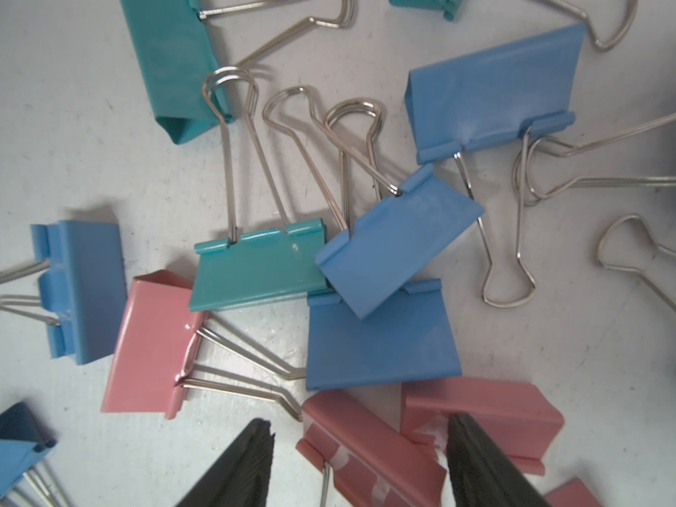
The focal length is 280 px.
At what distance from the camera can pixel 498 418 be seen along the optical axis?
0.088 meters

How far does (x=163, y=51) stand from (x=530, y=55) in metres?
0.112

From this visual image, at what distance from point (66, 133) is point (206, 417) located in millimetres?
122

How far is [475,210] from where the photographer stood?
8.4 centimetres

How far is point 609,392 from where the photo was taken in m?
0.099

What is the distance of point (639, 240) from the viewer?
0.095 metres

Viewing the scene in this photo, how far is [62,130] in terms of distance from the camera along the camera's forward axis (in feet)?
0.380

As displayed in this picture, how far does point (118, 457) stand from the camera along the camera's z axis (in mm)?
122

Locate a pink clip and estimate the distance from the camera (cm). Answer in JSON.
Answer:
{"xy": [372, 461], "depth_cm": 8.7}

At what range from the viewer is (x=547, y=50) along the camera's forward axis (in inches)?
3.18

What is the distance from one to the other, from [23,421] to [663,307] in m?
0.256

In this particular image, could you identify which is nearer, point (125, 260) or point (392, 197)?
point (392, 197)

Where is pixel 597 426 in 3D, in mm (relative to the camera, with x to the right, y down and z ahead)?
(94, 58, 100)

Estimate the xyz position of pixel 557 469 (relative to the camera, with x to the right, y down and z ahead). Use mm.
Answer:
(81, 75, 102)

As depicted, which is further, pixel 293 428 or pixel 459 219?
pixel 293 428

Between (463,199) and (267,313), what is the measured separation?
8.0 centimetres

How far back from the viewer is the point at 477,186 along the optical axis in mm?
99

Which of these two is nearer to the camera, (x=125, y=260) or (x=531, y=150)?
(x=531, y=150)
